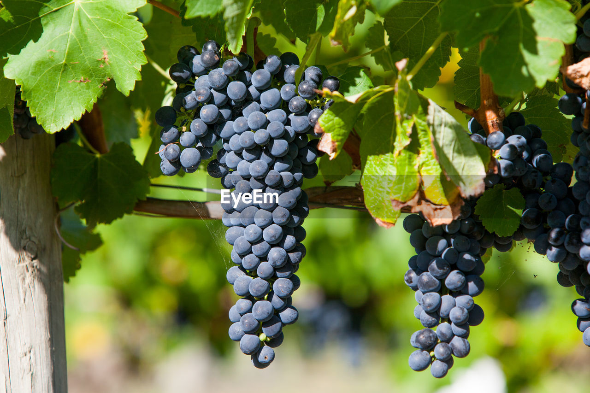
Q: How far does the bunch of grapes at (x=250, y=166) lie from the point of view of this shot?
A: 48.3 cm.
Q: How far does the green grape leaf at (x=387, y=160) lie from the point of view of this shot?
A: 46.3 cm.
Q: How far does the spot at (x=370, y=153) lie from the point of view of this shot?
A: 46.9 cm.
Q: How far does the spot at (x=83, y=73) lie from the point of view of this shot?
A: 49.1 cm.
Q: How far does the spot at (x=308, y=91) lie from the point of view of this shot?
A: 47.1 cm.
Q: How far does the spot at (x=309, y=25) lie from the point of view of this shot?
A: 47.8 cm.
